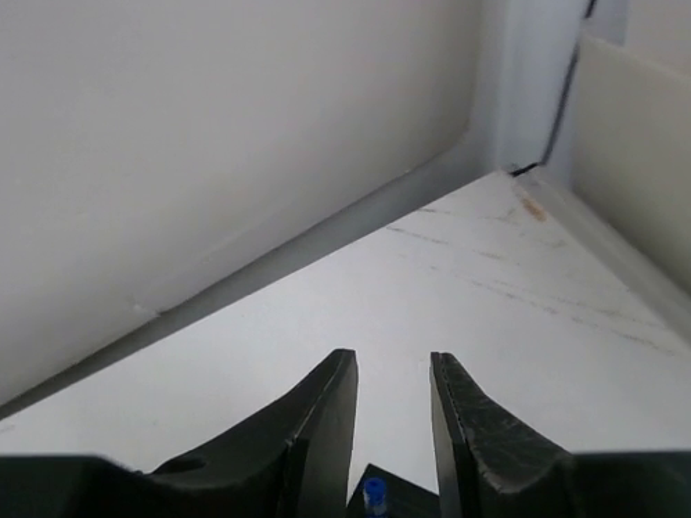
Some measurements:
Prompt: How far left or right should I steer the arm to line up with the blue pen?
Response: 0.9 centimetres to the left

